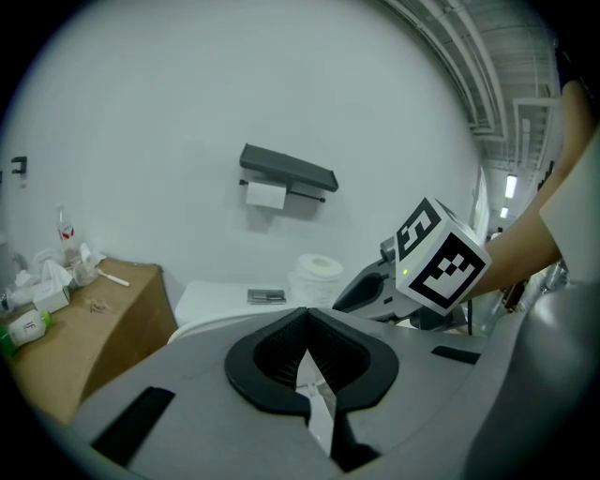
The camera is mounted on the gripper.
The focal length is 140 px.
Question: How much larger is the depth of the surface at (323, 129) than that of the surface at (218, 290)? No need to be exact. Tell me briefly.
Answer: My estimate is 12 cm.

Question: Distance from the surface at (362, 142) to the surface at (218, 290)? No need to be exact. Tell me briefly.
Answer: ~66 cm

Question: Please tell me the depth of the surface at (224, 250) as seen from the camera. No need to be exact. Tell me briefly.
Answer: It's about 44 cm away.

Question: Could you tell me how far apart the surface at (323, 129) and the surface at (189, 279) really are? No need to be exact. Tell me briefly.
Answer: Somewhere around 70 cm.

